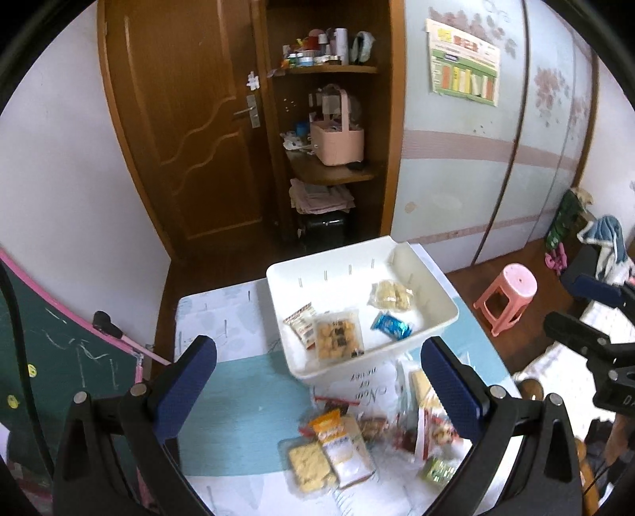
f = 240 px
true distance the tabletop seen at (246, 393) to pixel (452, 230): 120.6 cm
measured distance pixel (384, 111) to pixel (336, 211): 60.5 cm
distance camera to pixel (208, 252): 161.8 cm
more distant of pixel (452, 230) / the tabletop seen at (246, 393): pixel (452, 230)
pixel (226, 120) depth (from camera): 105.5 cm
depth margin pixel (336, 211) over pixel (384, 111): 54.5 cm
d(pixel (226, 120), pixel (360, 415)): 136.5 cm
